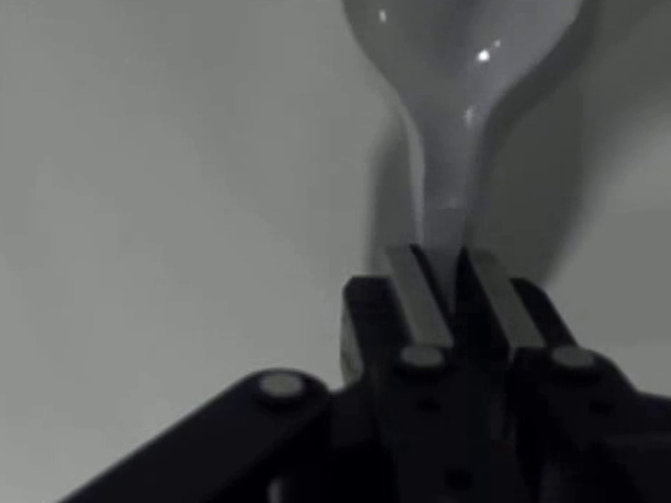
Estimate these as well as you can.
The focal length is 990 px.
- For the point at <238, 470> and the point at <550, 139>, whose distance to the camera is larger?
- the point at <550, 139>
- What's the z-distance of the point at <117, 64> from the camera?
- 6.4 inches
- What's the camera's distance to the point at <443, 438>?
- 4.2 inches
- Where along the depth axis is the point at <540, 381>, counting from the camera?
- 5.0 inches
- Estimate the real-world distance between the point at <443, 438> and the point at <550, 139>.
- 2.8 inches
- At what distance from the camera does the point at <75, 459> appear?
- 7.3 inches
